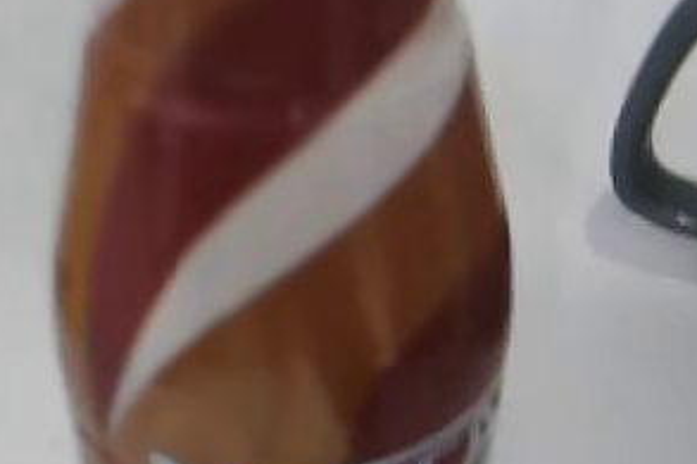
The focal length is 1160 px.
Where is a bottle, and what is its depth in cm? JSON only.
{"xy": [291, 310], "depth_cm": 10.8}
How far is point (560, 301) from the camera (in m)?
0.24
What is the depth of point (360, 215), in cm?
10.5
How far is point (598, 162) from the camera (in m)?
0.27
